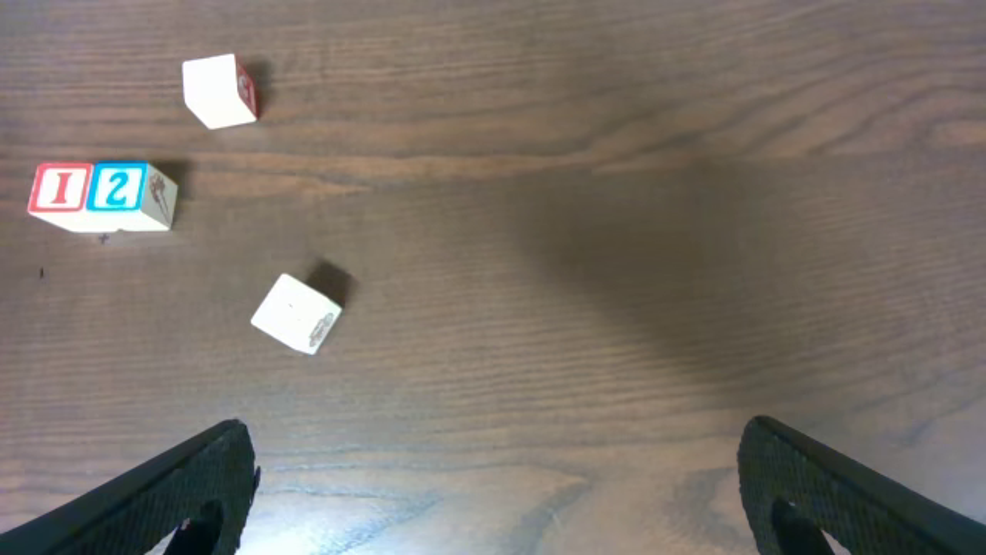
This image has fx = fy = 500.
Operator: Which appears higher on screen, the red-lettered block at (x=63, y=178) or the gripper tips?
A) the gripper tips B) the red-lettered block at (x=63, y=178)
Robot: B
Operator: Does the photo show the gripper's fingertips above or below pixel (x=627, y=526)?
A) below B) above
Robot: B
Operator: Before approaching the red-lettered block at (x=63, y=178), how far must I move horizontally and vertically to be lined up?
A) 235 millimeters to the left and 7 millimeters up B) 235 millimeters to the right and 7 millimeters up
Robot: A
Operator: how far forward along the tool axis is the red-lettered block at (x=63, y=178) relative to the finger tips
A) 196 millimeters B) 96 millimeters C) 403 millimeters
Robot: A
